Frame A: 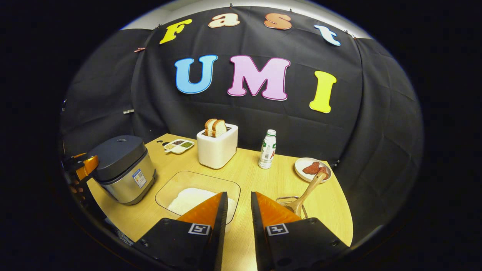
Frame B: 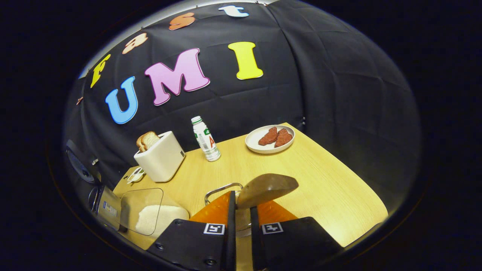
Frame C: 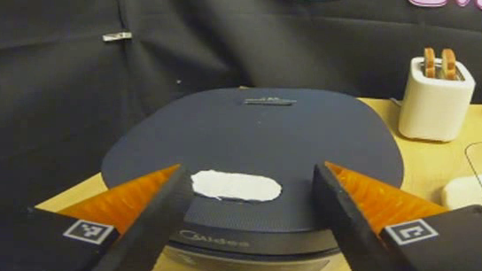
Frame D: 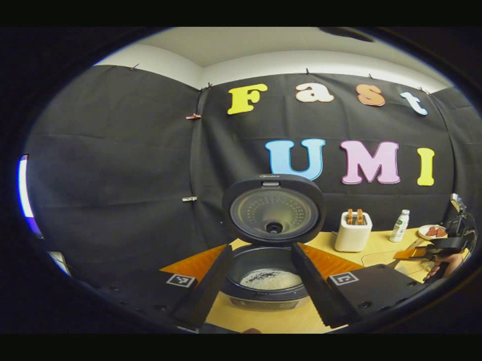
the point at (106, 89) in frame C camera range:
40.1 in
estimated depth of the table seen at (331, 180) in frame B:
8.5 in
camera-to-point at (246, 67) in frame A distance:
24.7 in
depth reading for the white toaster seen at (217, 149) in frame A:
18.9 in
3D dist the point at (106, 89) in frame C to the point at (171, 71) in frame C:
10.9 in
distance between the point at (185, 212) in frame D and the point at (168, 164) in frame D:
16.0 in
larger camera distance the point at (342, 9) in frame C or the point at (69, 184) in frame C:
the point at (69, 184) in frame C
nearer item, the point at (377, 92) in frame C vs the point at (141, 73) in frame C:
the point at (377, 92) in frame C
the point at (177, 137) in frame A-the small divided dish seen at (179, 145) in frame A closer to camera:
the small divided dish seen at (179, 145) in frame A
